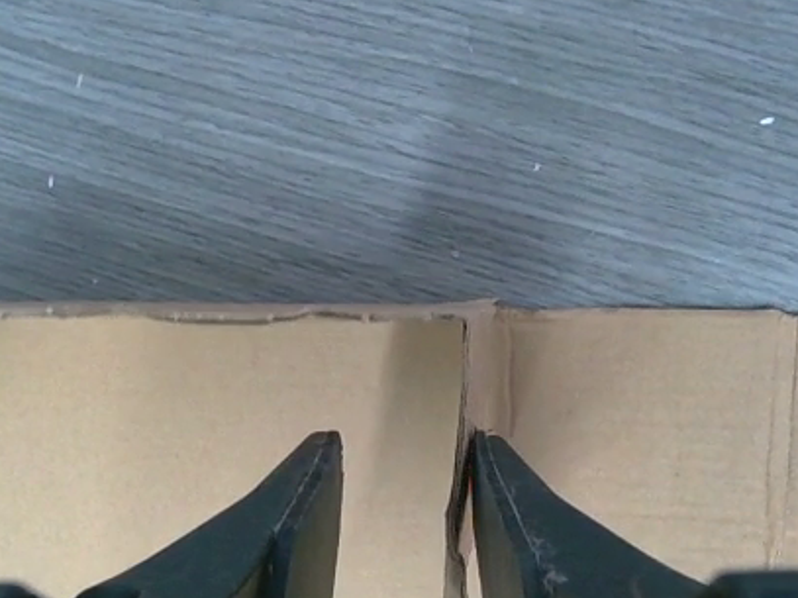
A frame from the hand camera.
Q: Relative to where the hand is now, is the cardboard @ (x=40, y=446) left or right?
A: Left.
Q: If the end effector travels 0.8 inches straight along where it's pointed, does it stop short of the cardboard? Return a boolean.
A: True
